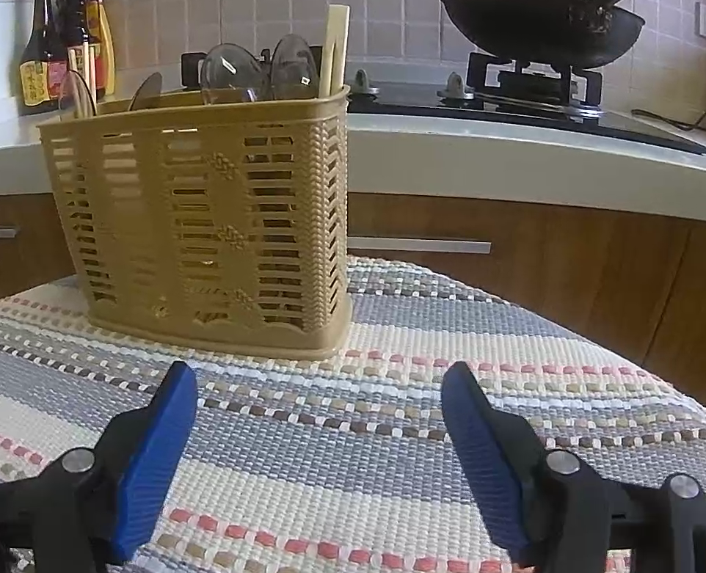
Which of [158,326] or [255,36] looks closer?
[158,326]

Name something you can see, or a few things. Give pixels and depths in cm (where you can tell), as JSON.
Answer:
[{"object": "black stove", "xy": [530, 108]}, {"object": "black wok", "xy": [541, 20], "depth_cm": 45.1}]

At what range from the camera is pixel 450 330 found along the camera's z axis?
11.25 inches

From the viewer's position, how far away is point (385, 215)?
367mm

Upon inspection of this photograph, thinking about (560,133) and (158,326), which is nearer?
(158,326)

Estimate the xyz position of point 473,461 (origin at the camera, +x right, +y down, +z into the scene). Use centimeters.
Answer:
(2.8, 4.0, 9.5)

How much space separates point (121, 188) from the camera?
0.222 metres

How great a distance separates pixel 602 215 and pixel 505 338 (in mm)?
185

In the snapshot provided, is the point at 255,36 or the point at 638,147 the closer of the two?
the point at 638,147

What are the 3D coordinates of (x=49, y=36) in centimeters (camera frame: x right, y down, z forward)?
(-54.9, -45.3, 59.0)

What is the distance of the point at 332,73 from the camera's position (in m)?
0.233

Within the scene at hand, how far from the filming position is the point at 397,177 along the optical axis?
0.341m

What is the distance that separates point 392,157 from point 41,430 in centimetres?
30.3

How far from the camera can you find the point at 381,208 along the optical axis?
0.362 m

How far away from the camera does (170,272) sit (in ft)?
0.809

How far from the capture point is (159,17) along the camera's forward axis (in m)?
0.781

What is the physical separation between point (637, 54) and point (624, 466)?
99.1 centimetres

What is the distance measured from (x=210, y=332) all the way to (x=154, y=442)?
0.187 meters
